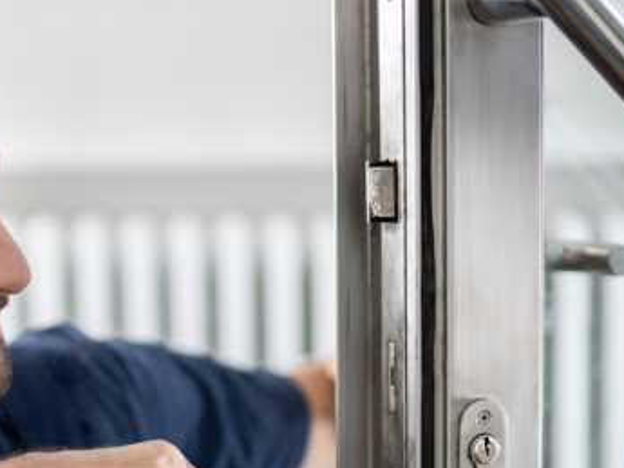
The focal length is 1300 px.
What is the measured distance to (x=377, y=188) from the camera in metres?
0.57

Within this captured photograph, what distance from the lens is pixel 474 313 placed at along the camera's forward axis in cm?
56

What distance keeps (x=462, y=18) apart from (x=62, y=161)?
64 cm

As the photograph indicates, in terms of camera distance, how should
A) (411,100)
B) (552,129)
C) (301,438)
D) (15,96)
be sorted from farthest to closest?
(15,96), (301,438), (552,129), (411,100)

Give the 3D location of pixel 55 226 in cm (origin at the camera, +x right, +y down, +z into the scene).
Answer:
(-23, -1, 114)

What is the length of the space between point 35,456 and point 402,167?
0.65 ft

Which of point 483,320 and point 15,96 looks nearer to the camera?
point 483,320

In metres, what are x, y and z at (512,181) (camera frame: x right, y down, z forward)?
(0.08, -0.02, 0.57)

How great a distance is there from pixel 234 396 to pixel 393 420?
1.02 ft

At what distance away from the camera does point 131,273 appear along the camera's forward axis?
3.87 ft

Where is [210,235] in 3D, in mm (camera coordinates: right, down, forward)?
(-94, 2, 1210)

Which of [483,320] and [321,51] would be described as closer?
[483,320]

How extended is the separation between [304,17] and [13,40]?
0.84ft

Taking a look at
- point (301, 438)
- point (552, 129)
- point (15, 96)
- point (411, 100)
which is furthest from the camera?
point (15, 96)

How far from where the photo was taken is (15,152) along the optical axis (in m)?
1.10

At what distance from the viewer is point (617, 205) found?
2.53ft

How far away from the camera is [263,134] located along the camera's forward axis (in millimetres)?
1180

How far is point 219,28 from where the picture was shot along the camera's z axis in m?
1.12

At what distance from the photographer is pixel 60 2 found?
1.04 metres

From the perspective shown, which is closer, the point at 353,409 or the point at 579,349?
the point at 353,409

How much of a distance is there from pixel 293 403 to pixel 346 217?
338 millimetres

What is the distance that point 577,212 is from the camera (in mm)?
750

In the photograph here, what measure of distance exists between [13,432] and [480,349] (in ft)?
0.99
